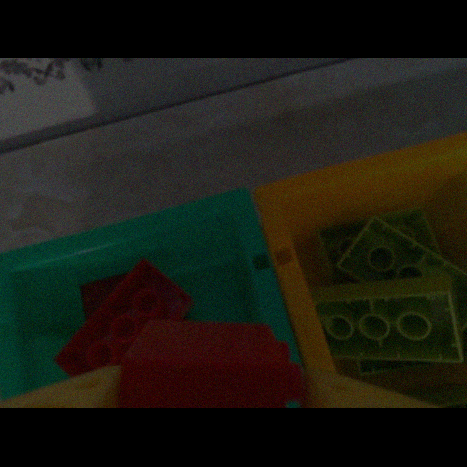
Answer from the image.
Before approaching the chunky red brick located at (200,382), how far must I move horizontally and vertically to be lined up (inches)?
Left by 0.1 inches / up by 0.5 inches.
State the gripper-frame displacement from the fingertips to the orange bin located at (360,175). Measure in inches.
Right by 2.5 inches / up by 1.5 inches / forward by 3.4 inches.
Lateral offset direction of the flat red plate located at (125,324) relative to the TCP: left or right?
Left.
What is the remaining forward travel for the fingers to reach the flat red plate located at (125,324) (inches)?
About 2.6 inches.
